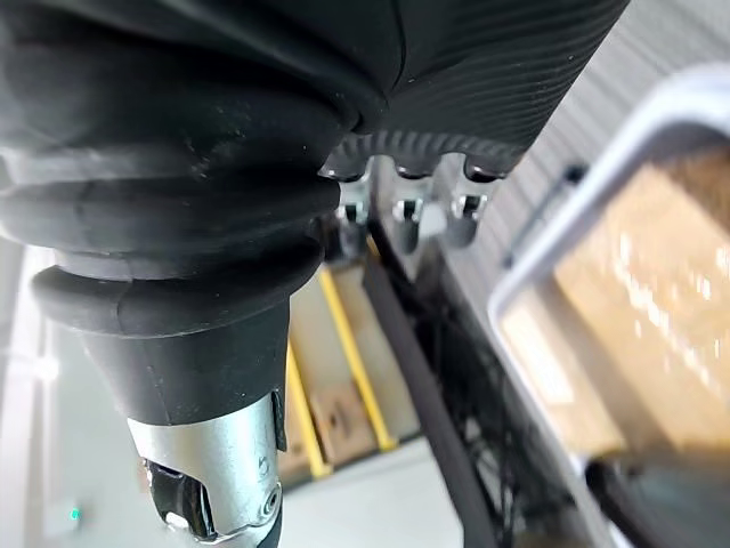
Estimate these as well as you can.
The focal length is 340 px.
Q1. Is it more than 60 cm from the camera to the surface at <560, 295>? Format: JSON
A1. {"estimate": false}

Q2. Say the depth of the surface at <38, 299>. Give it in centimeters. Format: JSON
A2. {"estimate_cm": 6.3}

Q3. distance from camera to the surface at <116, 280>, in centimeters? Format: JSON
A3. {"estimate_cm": 6.0}

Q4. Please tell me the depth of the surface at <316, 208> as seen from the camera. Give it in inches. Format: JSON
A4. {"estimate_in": 2.7}

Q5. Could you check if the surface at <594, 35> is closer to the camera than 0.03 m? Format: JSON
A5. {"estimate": false}

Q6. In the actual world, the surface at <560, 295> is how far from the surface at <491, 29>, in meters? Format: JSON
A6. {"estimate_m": 0.286}

